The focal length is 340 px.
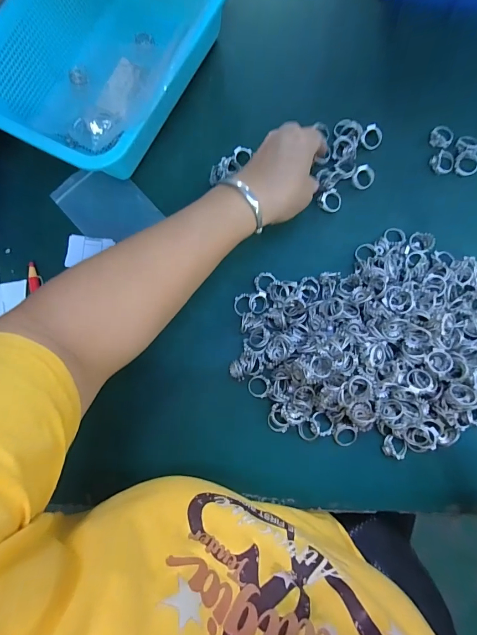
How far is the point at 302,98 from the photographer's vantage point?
1.244ft

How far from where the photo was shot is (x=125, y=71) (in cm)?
40.0

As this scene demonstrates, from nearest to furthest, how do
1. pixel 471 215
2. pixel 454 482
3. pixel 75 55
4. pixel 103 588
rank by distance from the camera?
1. pixel 103 588
2. pixel 454 482
3. pixel 471 215
4. pixel 75 55

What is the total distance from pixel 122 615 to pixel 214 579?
0.188ft

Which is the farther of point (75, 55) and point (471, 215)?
point (75, 55)

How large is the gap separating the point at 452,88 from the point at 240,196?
307 mm

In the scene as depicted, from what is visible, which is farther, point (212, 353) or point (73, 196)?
point (73, 196)

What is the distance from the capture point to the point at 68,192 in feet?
1.253

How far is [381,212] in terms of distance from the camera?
14.31 inches

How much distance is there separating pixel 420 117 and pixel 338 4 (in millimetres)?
176

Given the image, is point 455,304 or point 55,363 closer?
point 55,363

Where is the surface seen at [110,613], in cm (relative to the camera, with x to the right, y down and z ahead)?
(-5.0, 11.6, 12.9)

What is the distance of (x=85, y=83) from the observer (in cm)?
39.7

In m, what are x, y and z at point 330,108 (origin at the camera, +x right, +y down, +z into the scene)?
(0.102, -0.231, 0.376)

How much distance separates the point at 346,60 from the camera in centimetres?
38.9

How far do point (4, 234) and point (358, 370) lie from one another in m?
0.405

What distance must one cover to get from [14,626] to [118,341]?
0.158m

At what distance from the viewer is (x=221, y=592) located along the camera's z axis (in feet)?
0.562

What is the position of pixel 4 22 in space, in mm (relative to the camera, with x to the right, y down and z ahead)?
(-232, -293, 342)

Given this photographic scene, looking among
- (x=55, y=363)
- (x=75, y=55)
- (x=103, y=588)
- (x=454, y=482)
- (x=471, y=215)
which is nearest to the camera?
(x=103, y=588)

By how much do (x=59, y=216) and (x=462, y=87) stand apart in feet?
1.551

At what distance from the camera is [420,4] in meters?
0.376

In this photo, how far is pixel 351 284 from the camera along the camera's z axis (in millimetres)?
335
